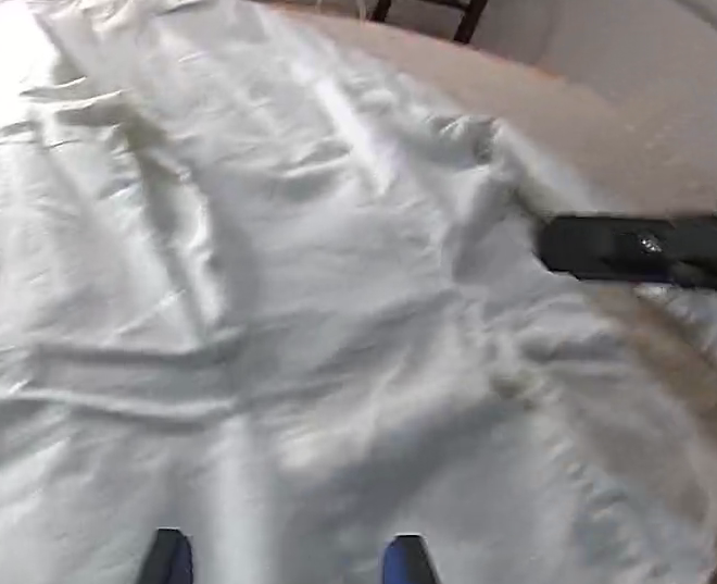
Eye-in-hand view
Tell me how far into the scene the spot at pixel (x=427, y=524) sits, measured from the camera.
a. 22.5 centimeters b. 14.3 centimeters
a.
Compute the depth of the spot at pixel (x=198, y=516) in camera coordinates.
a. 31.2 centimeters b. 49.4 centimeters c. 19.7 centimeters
c.
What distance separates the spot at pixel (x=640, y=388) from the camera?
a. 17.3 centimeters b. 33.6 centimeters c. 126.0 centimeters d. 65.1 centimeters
b.
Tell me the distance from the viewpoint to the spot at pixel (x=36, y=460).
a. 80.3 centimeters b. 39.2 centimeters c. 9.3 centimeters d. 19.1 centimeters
d.
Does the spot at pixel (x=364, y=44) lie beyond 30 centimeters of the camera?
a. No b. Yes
b.
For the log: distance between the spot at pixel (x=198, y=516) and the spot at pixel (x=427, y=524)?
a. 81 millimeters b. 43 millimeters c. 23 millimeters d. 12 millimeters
a.
